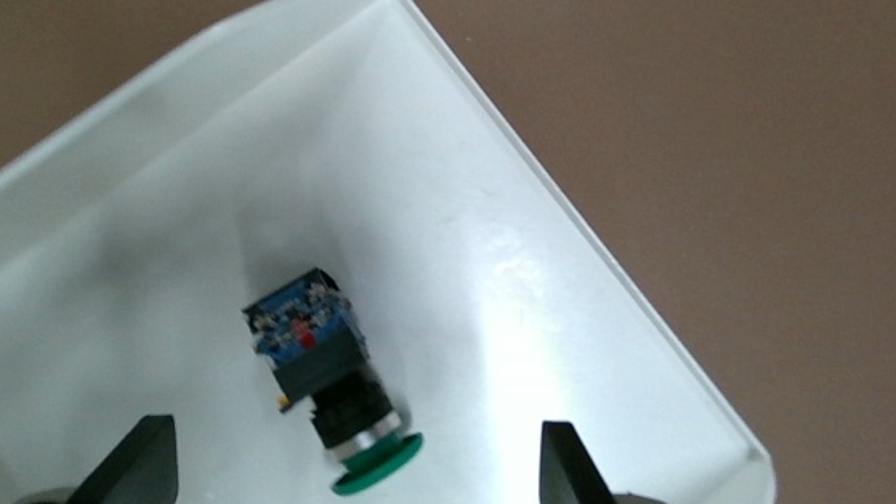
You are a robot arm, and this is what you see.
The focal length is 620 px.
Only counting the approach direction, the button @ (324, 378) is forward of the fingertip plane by 62 mm.
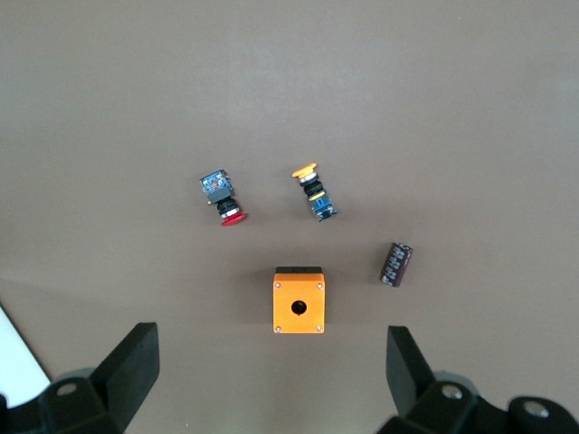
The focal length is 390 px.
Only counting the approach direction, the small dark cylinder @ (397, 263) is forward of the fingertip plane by 409 mm.
